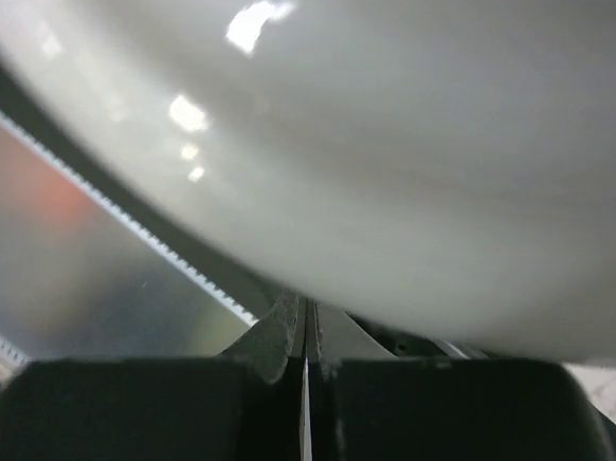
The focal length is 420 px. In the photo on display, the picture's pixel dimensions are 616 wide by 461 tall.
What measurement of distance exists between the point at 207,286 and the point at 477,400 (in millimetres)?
372

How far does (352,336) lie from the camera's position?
0.09 m

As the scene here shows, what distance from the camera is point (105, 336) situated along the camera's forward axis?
43.8cm

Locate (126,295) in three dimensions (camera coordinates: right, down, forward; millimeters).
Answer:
(-190, 68, 434)

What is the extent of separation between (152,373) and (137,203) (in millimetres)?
364

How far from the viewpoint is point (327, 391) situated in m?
0.04

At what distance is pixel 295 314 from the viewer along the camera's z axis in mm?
103

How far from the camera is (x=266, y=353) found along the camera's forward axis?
7.9 cm

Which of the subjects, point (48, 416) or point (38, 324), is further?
point (38, 324)

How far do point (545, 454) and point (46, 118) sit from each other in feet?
1.40

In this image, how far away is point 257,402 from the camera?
0.149 feet

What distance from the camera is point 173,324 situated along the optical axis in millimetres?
429

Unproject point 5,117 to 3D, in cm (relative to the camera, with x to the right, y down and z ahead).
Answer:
(-27.7, -10.4, 37.7)

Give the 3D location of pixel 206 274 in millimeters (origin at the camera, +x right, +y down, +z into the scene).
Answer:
(-92, 40, 380)

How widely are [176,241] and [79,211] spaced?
0.364 feet

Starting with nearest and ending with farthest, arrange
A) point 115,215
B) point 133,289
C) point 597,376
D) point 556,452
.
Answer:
point 556,452, point 597,376, point 115,215, point 133,289

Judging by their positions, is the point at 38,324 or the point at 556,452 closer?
the point at 556,452

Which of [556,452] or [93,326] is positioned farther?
[93,326]

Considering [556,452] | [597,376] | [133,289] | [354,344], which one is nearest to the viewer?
[556,452]

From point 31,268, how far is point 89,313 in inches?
3.08

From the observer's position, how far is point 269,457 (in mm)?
57

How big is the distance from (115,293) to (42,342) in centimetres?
9.0

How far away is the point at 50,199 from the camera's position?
411 millimetres
